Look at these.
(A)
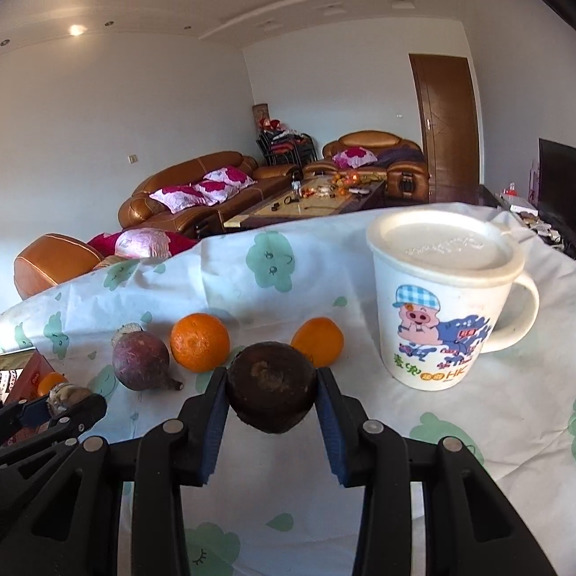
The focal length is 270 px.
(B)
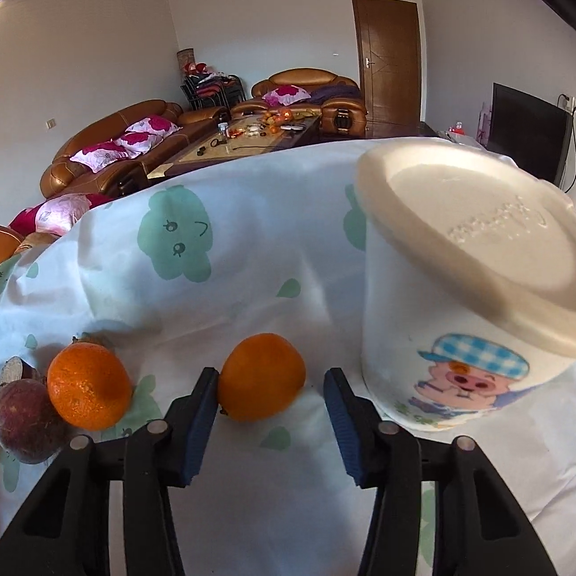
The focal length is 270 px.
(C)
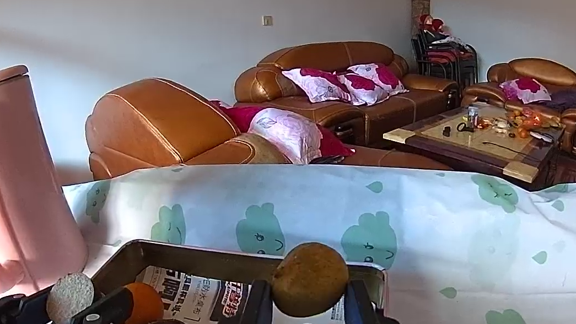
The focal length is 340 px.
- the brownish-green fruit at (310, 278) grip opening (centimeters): 2.9
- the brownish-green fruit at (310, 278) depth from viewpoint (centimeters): 11.1
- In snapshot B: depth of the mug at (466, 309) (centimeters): 4.1
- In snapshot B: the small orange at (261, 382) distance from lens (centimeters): 10.3
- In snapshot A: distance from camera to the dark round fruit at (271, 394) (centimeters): 10.1
